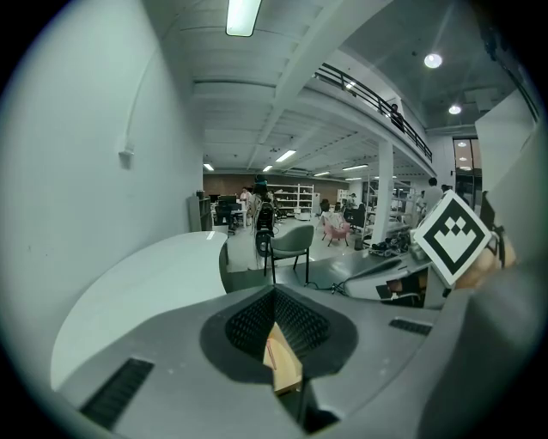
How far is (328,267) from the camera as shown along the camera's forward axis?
1846 millimetres

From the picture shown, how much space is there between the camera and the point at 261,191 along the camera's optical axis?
1.98m

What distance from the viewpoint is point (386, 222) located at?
234.2 cm

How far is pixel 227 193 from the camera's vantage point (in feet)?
16.03

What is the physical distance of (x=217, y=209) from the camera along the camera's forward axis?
3.57 m

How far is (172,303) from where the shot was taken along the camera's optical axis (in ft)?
0.91

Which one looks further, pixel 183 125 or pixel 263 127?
pixel 263 127

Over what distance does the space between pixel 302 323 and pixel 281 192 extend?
4896 mm

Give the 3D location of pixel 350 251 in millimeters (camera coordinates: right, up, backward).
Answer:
(1864, -767, -2848)

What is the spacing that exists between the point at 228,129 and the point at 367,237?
4.68m

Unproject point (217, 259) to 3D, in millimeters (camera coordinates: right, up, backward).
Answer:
(-266, -187, -571)

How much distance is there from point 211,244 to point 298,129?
3029mm

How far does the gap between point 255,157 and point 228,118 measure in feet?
7.74

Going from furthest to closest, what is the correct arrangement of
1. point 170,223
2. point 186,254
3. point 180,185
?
point 180,185
point 170,223
point 186,254

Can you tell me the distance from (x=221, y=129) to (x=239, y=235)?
290.7cm

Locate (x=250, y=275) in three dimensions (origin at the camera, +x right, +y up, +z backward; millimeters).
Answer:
(-312, -742, -1629)

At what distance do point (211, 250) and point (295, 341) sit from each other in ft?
2.26

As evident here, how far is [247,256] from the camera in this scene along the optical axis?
257.1 centimetres

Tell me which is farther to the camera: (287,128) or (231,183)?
(231,183)

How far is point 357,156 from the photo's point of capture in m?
3.93

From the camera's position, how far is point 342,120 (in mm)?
1724

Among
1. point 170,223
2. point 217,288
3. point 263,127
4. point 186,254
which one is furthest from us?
point 263,127

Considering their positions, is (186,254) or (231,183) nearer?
(186,254)
